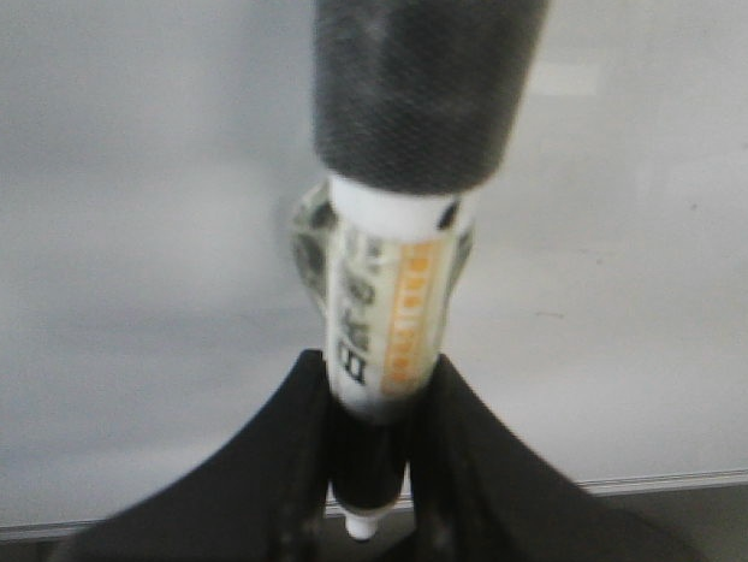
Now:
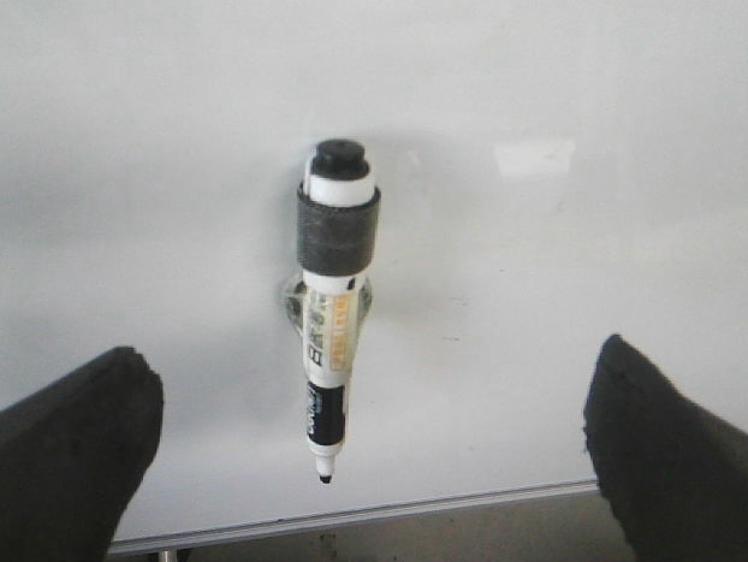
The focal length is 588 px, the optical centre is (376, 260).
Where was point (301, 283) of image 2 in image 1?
[325, 207]
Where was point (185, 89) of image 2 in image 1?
out of view
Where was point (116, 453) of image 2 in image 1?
on the gripper
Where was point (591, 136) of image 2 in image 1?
out of view
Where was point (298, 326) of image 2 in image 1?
[319, 294]
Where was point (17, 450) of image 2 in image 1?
on the gripper
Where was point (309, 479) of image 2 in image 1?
hidden
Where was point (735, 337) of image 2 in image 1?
out of view
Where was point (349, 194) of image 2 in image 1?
out of view
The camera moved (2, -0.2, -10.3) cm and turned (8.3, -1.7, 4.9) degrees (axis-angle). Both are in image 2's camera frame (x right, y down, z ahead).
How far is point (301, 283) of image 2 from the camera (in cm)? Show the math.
In image 1: (325, 207)
Lens distortion: small
Corrected for the turn = (325, 207) rotated by (-8.3, 1.7, -4.9) degrees = (342, 296)
Disparity in x = 342 - 301 = 41 px
Pixels from centre = 342 - 376 = -34 px
Depth = (focal length * move right - pixels from centre * move ahead) / disparity = (588 * 2 - (-34) * (-10.3)) / 41 = (1176 - 350.2) / 41 = 825.8 / 41 = 20.1 cm
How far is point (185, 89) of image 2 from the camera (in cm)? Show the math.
In image 1: out of view, so can't triangulate
Estimated depth ~ 14.6 cm
